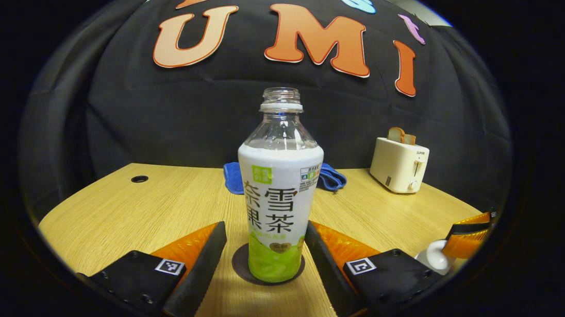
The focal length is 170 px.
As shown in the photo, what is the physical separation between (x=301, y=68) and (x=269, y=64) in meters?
0.095

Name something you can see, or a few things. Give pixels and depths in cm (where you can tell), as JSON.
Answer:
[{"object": "bottle", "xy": [280, 208], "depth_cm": 9.9}, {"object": "lid", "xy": [433, 259]}, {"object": "dark coaster", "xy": [240, 267], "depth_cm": 14.5}, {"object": "wooden table", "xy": [150, 208], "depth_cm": 22.7}]

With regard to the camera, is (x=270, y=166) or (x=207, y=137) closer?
(x=270, y=166)

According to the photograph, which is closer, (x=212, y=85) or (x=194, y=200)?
(x=194, y=200)

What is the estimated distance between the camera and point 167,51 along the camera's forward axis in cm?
32.9

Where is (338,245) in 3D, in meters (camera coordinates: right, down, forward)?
(0.046, 0.076, 0.106)

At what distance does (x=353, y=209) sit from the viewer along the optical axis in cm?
31.3

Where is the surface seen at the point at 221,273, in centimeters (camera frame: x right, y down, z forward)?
(-6.6, 15.6, 14.0)

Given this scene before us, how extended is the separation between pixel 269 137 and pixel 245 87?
39.2cm

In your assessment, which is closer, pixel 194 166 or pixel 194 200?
pixel 194 200

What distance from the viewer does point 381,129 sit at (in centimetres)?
54.6

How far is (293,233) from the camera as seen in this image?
0.111 metres

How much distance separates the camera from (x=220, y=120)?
1.443 feet

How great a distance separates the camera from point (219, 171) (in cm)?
47.6

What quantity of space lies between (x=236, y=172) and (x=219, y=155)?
0.105 m

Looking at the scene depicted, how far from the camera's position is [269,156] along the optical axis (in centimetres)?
8.9

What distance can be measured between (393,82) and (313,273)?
73.2cm

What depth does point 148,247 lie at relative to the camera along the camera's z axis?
0.137 meters
